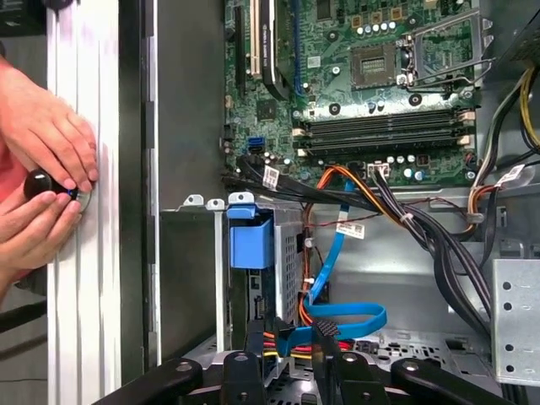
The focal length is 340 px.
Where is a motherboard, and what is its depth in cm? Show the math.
Location: (342, 82)
Edge pixels: (226, 90), (476, 93)
Size in pixels = √((476 - 226)² + (93 - 90)²) = 250 px
True size ≈ 24.7 cm
Distance = focal length · true size / size in pixels = 340 · 24.7 / 250 = 33.6 cm
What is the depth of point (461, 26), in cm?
30.1
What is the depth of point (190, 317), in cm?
28.7
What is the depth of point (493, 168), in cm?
28.8
